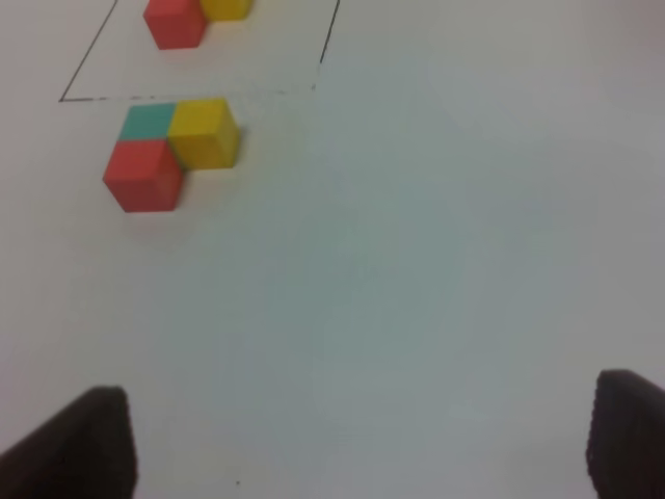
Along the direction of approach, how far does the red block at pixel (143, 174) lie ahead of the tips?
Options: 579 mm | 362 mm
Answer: 362 mm
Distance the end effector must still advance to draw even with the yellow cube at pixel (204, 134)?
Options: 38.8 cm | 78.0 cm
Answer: 38.8 cm
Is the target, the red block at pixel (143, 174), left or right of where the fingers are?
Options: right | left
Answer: left
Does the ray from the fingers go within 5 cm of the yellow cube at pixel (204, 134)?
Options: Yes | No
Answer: No
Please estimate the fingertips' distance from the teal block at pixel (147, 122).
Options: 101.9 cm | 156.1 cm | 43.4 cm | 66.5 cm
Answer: 43.4 cm
